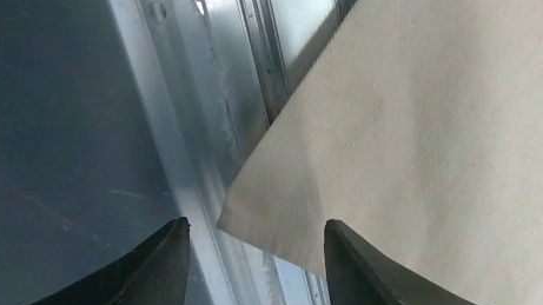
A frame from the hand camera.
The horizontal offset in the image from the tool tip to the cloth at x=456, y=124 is 6.8 cm right.
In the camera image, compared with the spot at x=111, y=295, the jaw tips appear higher.
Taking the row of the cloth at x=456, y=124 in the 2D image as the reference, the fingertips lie below it.
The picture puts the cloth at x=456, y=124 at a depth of 15.6 cm.
